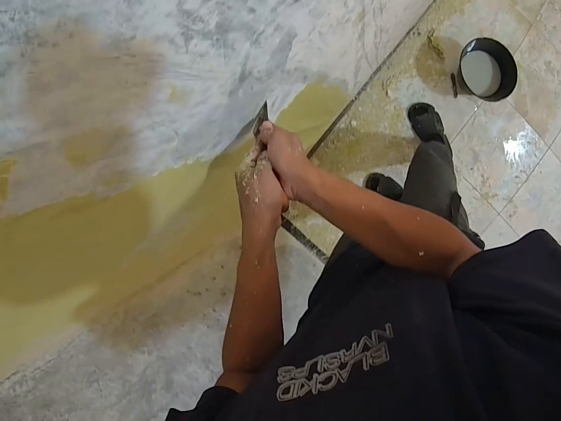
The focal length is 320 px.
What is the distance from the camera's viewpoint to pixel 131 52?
190 millimetres

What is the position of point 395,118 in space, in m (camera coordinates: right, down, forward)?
(0.475, -0.368, 1.203)

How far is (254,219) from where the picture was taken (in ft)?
1.292

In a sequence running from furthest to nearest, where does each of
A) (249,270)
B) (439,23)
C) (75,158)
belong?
1. (439,23)
2. (249,270)
3. (75,158)

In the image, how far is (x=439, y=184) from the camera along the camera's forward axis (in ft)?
2.037

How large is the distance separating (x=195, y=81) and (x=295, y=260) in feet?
3.348

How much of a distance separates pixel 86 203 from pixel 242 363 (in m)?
0.283

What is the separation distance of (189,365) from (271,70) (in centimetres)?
65.1

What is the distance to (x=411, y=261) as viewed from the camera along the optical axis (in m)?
0.361

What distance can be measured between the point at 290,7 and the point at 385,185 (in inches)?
41.75

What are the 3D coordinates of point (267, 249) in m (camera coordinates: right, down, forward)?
(-0.016, 0.050, 0.404)

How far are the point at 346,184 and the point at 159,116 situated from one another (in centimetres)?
23.5

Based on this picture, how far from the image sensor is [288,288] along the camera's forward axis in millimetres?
1091

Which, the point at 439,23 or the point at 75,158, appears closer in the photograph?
the point at 75,158

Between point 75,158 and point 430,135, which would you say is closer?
point 75,158

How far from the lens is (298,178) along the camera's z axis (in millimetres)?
400

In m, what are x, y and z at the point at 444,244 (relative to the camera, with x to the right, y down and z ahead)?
(0.194, 0.045, 0.340)

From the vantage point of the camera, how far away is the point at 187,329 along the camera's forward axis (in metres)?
0.741

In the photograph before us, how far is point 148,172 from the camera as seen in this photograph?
0.358 m

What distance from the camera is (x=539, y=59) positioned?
89.7 centimetres

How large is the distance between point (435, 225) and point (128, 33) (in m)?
0.368

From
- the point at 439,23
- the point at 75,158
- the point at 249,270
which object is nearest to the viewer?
the point at 75,158

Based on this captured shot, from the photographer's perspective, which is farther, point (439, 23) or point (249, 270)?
point (439, 23)
